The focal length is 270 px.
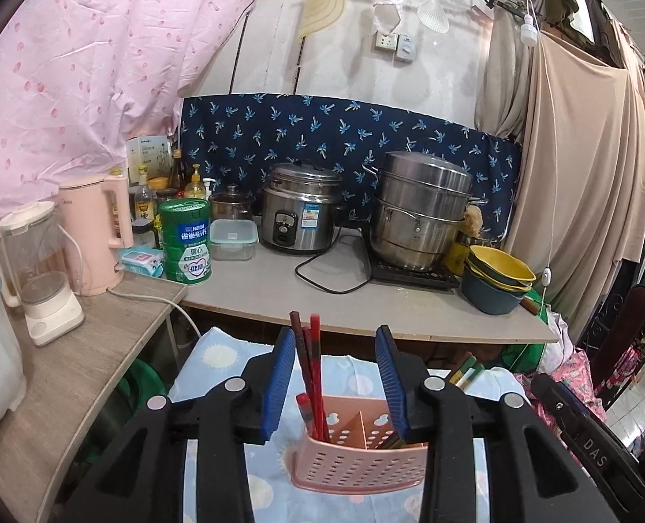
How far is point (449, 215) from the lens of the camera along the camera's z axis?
0.676m

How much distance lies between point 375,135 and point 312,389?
3.070ft

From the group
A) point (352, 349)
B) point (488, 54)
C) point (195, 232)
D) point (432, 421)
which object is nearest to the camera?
point (432, 421)

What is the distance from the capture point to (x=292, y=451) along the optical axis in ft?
1.000

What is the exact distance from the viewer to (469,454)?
0.050 metres

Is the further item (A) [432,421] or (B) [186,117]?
(B) [186,117]

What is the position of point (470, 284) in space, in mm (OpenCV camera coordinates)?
(438, 68, 718)

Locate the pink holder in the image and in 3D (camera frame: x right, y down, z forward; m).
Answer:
(359, 456), at (0.033, 0.184, 0.205)

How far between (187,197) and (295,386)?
29.58 inches

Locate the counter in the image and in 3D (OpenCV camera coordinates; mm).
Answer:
(377, 302), at (139, 103, 670)

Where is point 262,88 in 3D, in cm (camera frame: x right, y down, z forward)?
(-26.2, -72.8, 95.8)

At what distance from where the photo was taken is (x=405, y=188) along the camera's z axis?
674 millimetres

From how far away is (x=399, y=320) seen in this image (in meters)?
0.610

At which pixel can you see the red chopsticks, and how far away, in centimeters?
[313, 372], 23.1 centimeters

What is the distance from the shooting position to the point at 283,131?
3.096 feet

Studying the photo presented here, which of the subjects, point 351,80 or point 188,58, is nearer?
point 188,58

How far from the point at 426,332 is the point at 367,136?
28.72 inches

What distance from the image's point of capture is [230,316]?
58.3cm

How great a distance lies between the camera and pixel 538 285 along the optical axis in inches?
40.43

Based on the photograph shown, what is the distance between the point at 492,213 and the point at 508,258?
249mm
